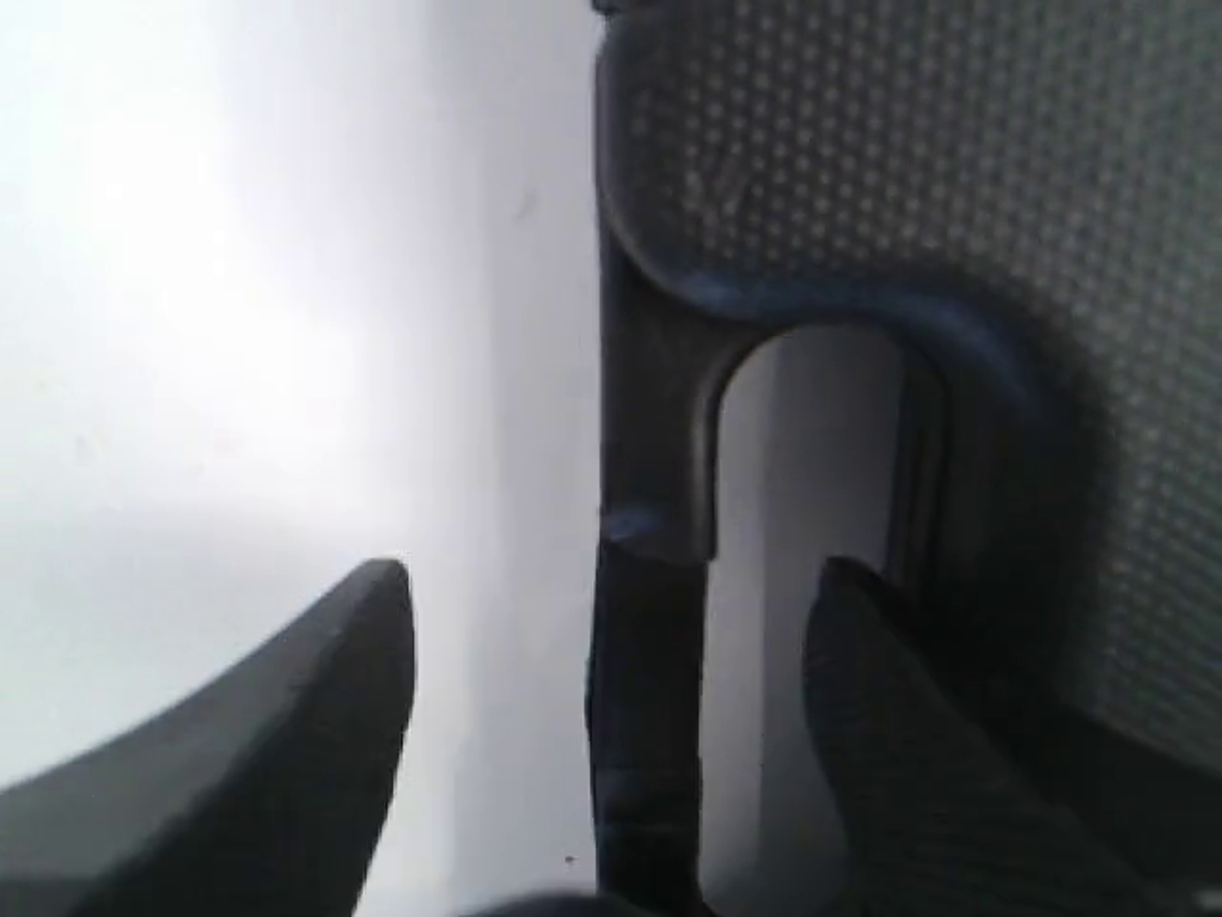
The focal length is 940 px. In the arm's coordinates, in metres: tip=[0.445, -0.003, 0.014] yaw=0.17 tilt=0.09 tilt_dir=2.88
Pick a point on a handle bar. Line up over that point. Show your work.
Handle bar: pixel (650, 480)
Spot straight below the gripper: (620, 666)
Gap right in the image ≈ 0.004 m
Gap up in the image ≈ 0.027 m
Image right, in the arm's axes = (cos(yaw), sin(yaw)) = (cos(0.17), sin(0.17)) = (0.986, 0.169)
Image up, in the arm's axes = (-sin(yaw), cos(yaw)) = (-0.169, 0.986)
Move = gap right × image right + gap up × image up = 0.004 × (0.986, 0.169) + 0.027 × (-0.169, 0.986) = (-0.001, 0.027) m
Target = tip + move = (0.445, -0.003) + (-0.001, 0.027) = (0.444, 0.024) m
Length of the move = √((-0.001)² + 0.027²) = 0.027 m
Lined up to begin with (within 0.02 m)? 0.027 ≥ 0.02, so no
